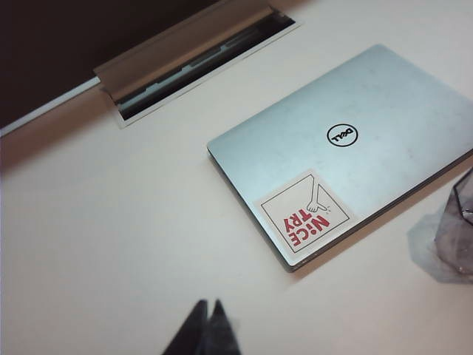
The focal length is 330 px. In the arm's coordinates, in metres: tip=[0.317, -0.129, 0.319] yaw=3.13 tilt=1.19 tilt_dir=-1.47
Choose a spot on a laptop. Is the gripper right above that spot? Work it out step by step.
Laptop: at (347, 148)
Where the gripper would land: below the picture
Error right in the picture: about 0.085 m
Error up in the picture: about 0.280 m
Picture right, in the arm's axes = (cos(yaw), sin(yaw)) = (cos(3.13), sin(3.13)) = (-1.000, 0.012)
Picture up, in the arm's axes = (-sin(yaw), cos(yaw)) = (-0.012, -1.000)
Move = error right * picture right + error up * picture up = 0.085 * (-1.000, 0.012) + 0.280 * (-0.012, -1.000) = (-0.088, -0.279) m
Target = tip + move = (0.317, -0.129) + (-0.088, -0.279) = (0.229, -0.408) m
Length of the move = sqrt((-0.088)^2 + (-0.279)^2) = 0.293 m
Lined up (within 0.02 m)? 0.293 >= 0.02, so no
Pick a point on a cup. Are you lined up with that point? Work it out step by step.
Cup: at (454, 237)
Where the gripper would land: below the picture
Error right in the picture: about 0.177 m
Error up in the picture: about 0.155 m
Picture right, in the arm's axes = (cos(yaw), sin(yaw)) = (cos(3.13), sin(3.13)) = (-1.000, 0.012)
Picture up, in the arm's axes = (-sin(yaw), cos(yaw)) = (-0.012, -1.000)
Move = error right * picture right + error up * picture up = 0.177 * (-1.000, 0.012) + 0.155 * (-0.012, -1.000) = (-0.179, -0.153) m
Target = tip + move = (0.317, -0.129) + (-0.179, -0.153) = (0.138, -0.282) m
Length of the move = sqrt((-0.179)^2 + (-0.153)^2) = 0.235 m
Lined up (within 0.02 m)? 0.235 >= 0.02, so no
